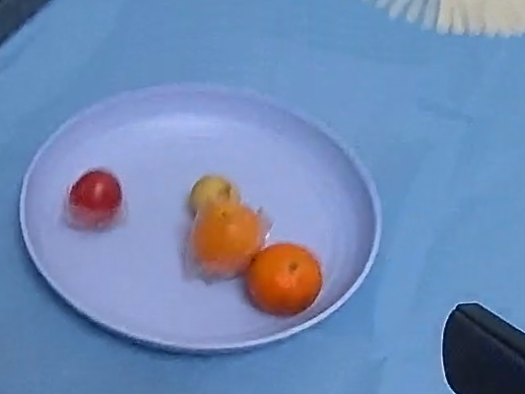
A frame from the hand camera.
Input: I'm curious how wide the orange at column 286, row 274 is.
Output: 39 millimetres
Input: Need to know the nearer one: the orange at column 286, row 274 or the blue bedspread at column 493, row 145.
Output: the orange
